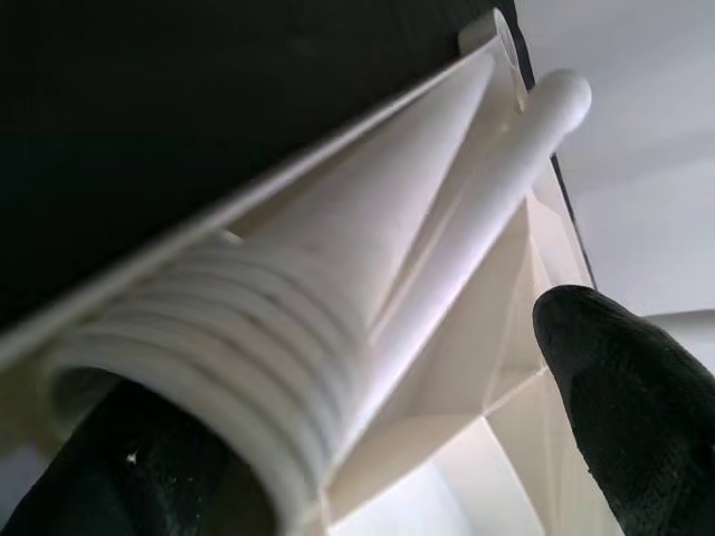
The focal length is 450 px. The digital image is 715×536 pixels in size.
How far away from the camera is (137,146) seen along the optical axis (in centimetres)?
12.0

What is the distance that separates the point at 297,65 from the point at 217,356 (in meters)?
0.140

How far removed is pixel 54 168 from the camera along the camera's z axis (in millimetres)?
104

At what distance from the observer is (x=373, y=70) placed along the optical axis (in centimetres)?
21.9

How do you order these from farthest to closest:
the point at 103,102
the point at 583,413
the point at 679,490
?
the point at 103,102 → the point at 583,413 → the point at 679,490

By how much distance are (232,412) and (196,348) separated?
0.44 inches

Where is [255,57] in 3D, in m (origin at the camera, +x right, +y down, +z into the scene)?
(-0.037, -0.073, 0.159)

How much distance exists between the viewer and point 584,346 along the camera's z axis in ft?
0.264

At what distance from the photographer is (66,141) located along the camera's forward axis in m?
0.107

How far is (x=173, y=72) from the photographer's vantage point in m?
0.133

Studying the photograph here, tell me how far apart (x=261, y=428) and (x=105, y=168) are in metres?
0.081

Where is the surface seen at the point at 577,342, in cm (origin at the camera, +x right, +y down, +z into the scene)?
(4.0, 1.4, 8.3)

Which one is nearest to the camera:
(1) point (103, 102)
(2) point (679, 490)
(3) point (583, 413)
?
(2) point (679, 490)

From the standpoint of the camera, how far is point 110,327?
0.070 metres

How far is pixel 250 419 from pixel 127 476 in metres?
0.017

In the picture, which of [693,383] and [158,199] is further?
[158,199]

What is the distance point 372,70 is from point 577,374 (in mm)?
179

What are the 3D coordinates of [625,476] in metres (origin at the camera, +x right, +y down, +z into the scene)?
(0.041, 0.032, 0.070)

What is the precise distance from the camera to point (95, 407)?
2.60 inches

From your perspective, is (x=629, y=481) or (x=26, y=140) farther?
(x=26, y=140)

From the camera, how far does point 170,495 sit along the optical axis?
63 millimetres

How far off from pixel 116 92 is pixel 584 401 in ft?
0.427

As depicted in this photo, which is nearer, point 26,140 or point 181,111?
point 26,140
